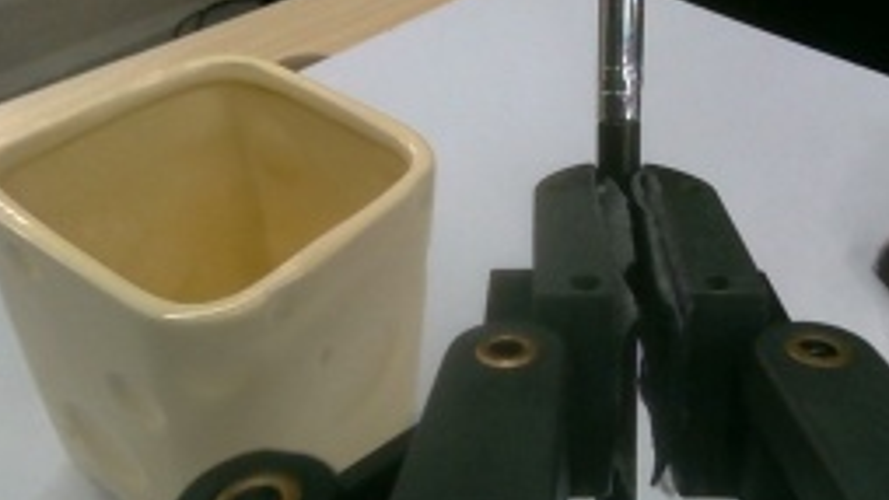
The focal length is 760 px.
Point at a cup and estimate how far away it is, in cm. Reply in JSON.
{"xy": [204, 218], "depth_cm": 22.5}
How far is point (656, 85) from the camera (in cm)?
46.4
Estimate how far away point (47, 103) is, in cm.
38.8
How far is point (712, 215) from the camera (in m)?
0.089
